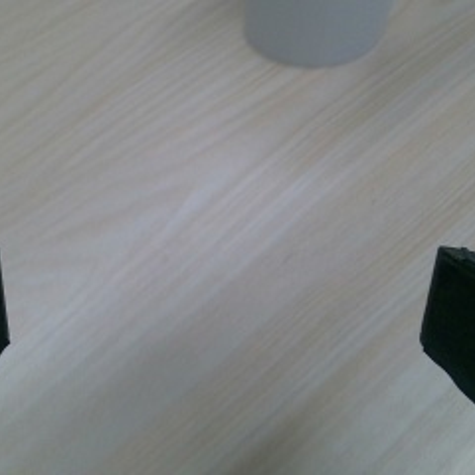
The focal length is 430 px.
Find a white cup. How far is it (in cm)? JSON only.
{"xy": [311, 34], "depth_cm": 23.0}
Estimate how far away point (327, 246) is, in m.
0.19
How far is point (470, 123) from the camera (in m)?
0.21
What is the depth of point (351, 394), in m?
0.15
